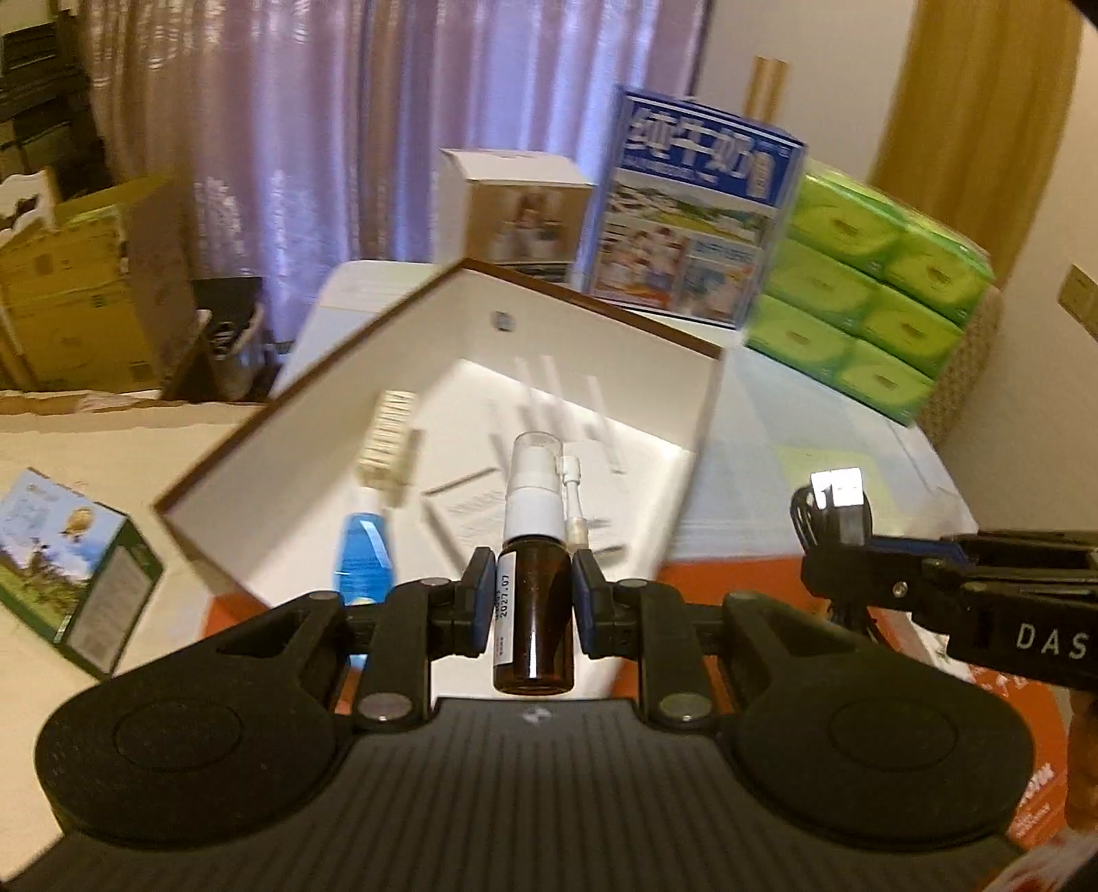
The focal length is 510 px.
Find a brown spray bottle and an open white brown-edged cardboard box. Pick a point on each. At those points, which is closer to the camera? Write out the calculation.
Brown spray bottle: pixel (534, 604), depth ≈ 13.0 cm
Open white brown-edged cardboard box: pixel (481, 385), depth ≈ 49.7 cm
Compare the depths: 13.0 < 49.7
Answer: brown spray bottle
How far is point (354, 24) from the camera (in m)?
0.945
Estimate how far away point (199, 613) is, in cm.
52.7
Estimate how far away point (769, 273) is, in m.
0.553
